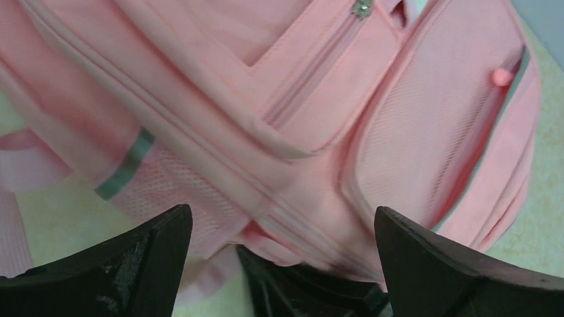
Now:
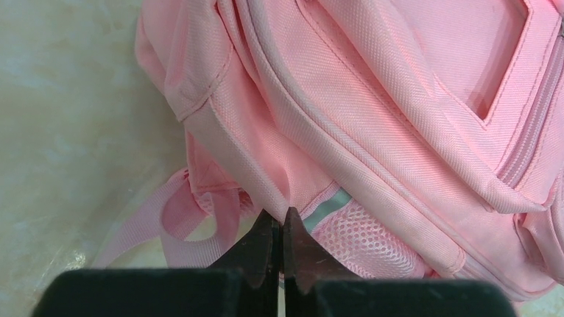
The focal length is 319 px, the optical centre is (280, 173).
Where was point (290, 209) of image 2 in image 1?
moved
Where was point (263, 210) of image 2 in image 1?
moved
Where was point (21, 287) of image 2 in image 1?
hidden
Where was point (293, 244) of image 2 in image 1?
on the gripper
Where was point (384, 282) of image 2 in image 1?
on the gripper
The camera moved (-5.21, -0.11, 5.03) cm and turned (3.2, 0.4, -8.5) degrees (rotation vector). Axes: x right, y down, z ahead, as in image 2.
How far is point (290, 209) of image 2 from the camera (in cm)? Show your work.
In image 1: it moved, so can't triangulate
Depth by eye ≈ 13.2 cm
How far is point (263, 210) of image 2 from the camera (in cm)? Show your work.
In image 1: it moved, so can't triangulate
Depth by eye ≈ 13.1 cm
